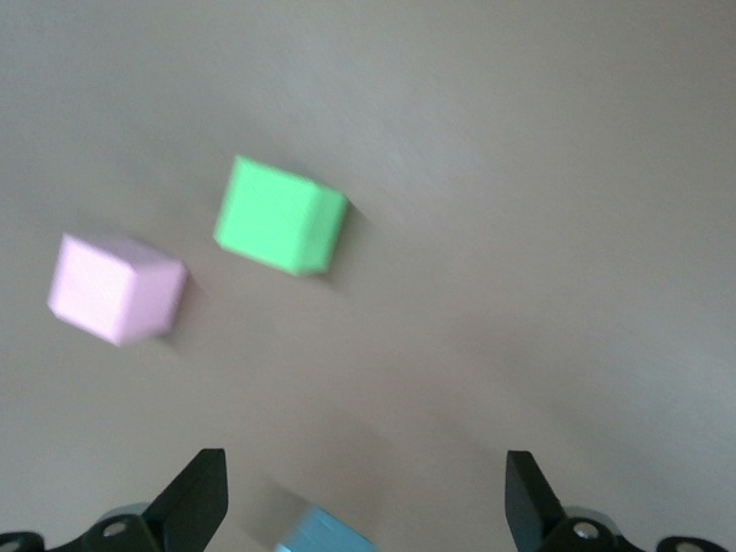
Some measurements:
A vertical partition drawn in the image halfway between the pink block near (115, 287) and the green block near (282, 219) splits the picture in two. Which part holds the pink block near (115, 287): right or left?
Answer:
left
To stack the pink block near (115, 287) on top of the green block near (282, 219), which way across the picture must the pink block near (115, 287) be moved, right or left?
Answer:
right
